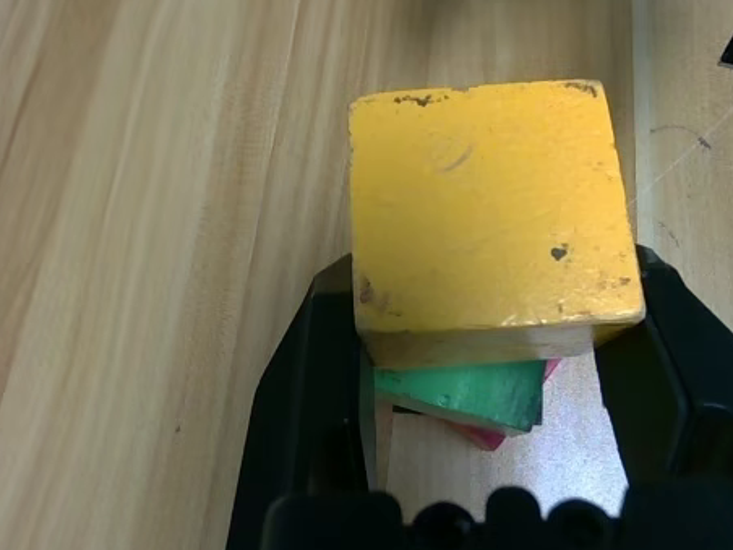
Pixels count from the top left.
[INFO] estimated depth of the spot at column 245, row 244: 23.2 centimetres
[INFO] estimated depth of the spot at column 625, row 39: 24.3 centimetres
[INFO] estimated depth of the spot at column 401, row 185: 10.0 centimetres
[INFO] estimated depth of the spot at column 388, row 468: 20.9 centimetres
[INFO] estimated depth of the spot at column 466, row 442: 21.0 centimetres
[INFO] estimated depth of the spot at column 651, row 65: 23.9 centimetres
